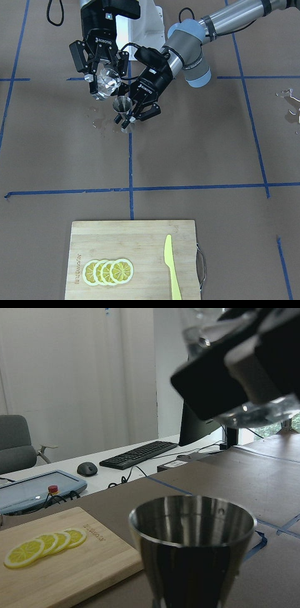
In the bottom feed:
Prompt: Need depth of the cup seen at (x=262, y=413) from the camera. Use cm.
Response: About 13.6 cm.

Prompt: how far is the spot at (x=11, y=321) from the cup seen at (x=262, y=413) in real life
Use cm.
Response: It's about 257.9 cm.

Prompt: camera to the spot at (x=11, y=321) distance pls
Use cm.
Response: Close to 224.0 cm.

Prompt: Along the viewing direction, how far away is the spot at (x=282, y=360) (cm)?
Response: 8.1 cm from the camera.

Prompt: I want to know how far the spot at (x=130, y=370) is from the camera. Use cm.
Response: The depth is 249.1 cm.

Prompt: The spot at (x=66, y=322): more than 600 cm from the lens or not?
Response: nope

